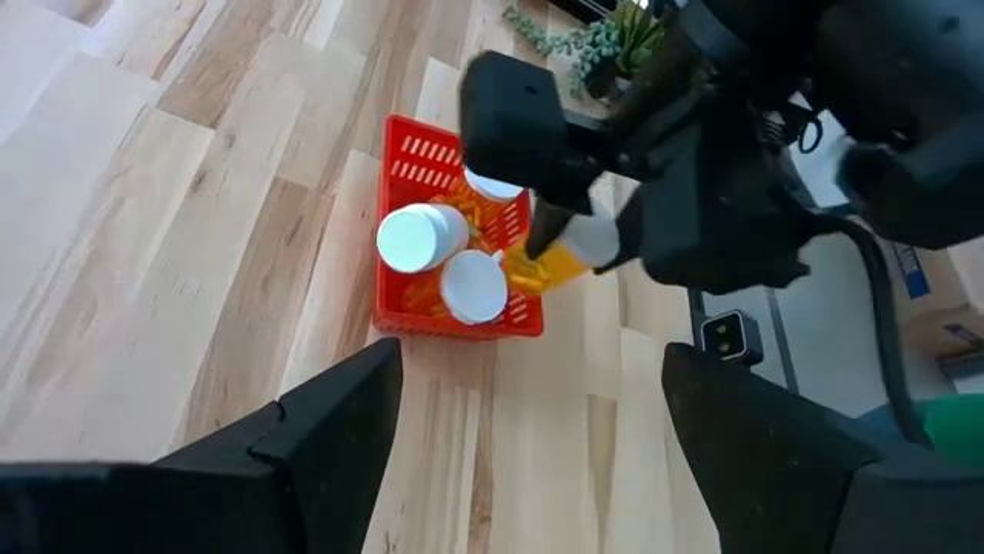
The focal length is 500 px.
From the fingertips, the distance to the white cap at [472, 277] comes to 20 cm.
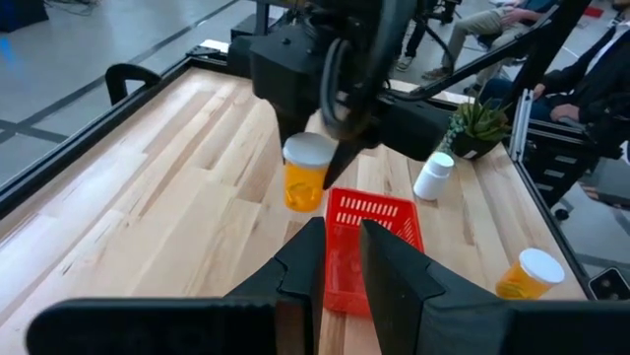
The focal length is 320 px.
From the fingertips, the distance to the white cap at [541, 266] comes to 35 cm.
